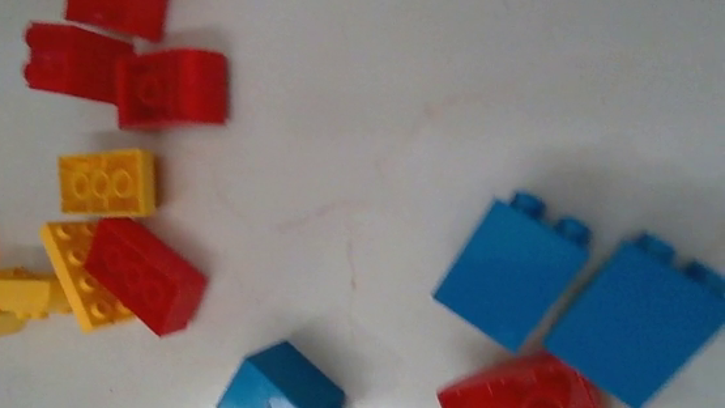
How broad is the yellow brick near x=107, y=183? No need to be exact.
3 cm

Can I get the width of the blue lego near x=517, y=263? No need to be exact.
3 cm

